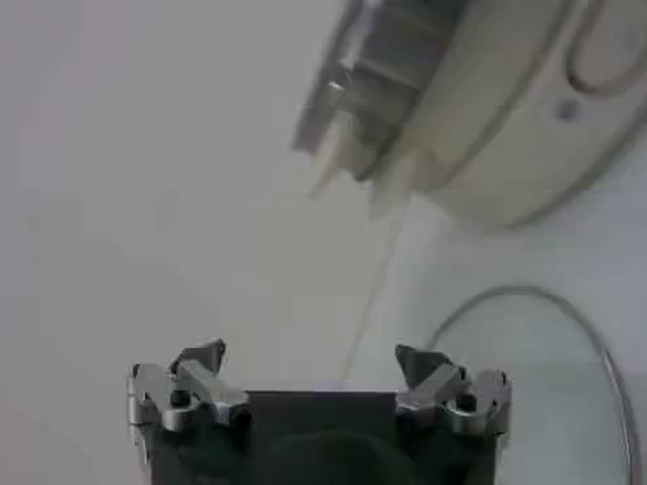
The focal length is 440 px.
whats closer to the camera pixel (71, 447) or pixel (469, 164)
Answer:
Pixel (469, 164)
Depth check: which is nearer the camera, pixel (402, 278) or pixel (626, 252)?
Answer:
Pixel (626, 252)
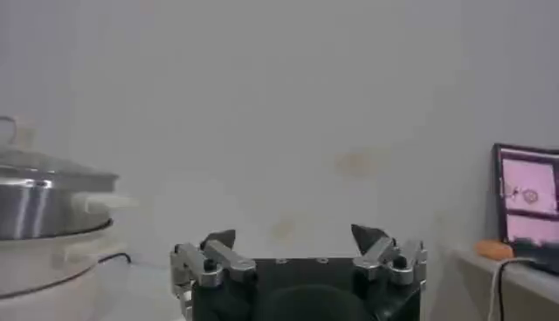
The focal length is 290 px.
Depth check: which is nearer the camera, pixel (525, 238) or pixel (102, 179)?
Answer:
Pixel (102, 179)
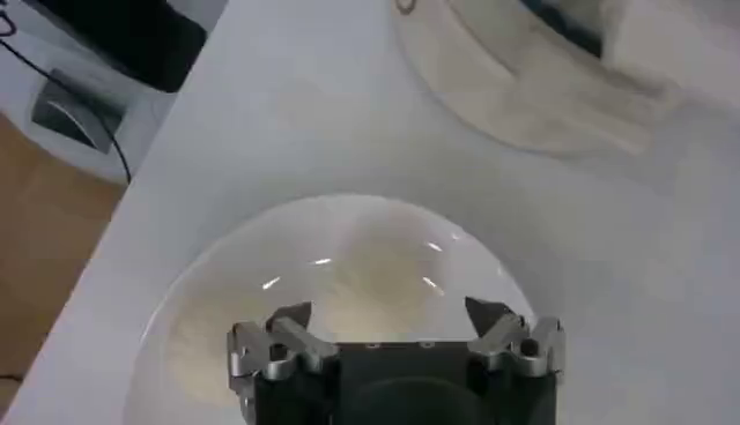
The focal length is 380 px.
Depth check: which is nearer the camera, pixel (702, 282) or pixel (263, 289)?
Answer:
Pixel (263, 289)
